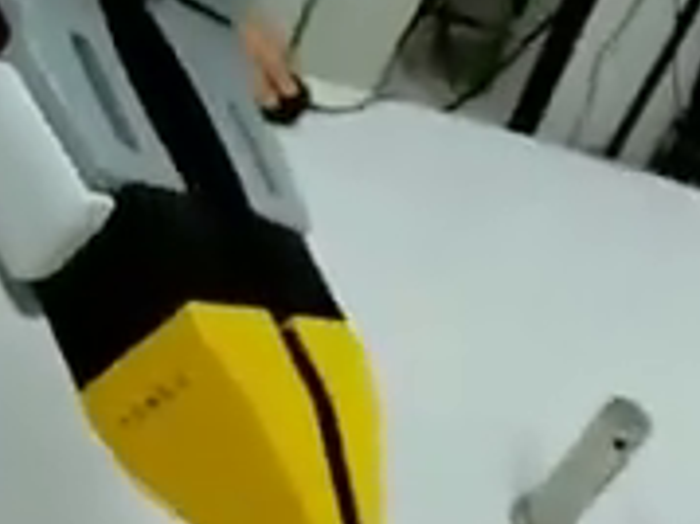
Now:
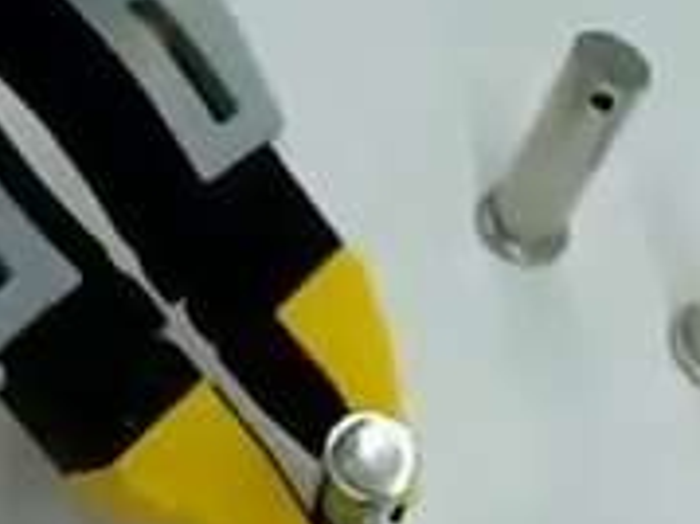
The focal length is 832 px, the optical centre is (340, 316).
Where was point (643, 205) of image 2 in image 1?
[625, 515]
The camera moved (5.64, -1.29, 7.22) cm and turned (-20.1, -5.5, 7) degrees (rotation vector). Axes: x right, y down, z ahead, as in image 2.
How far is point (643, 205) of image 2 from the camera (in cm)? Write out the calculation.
In image 1: (625, 515)
Lens distortion: too large to triangulate
Estimated depth ≈ 23.5 cm
